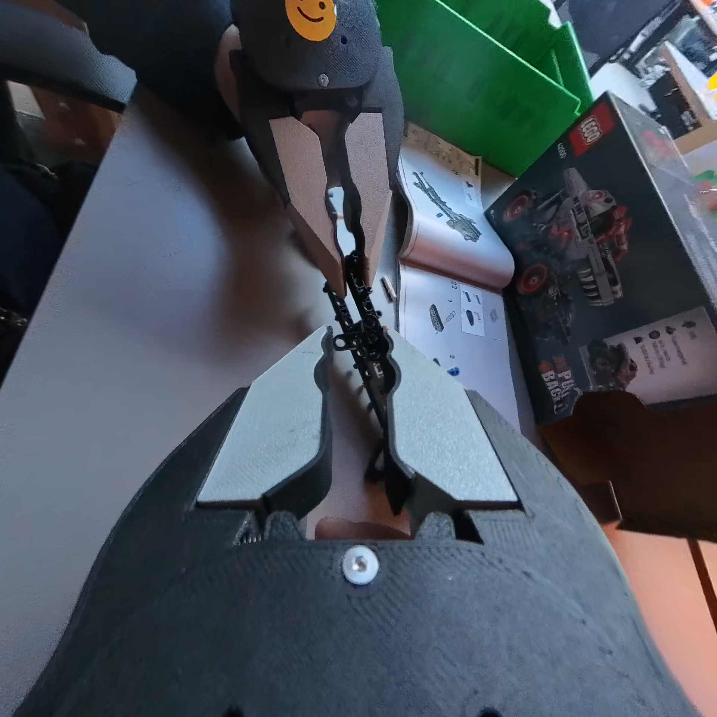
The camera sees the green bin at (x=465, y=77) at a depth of 32.6 cm.
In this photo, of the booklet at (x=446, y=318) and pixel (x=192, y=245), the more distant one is the booklet at (x=446, y=318).
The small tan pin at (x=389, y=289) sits 27.2 cm from the camera.
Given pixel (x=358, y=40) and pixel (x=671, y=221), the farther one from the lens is pixel (x=671, y=221).
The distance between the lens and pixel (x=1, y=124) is 34.9 cm.
